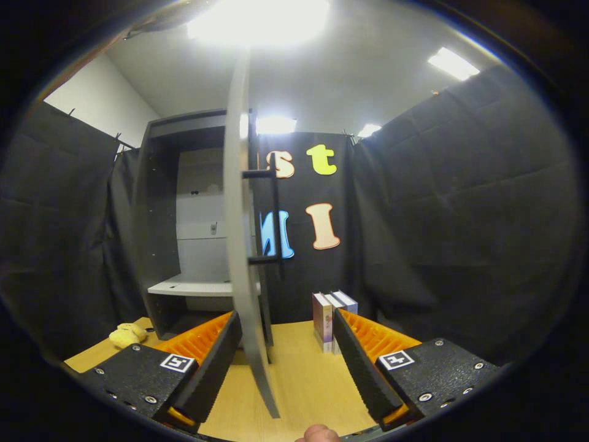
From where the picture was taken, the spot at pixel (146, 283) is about 16in away.
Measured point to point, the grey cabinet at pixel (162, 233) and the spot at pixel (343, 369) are 28in apart.
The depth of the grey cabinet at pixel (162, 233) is 21in.
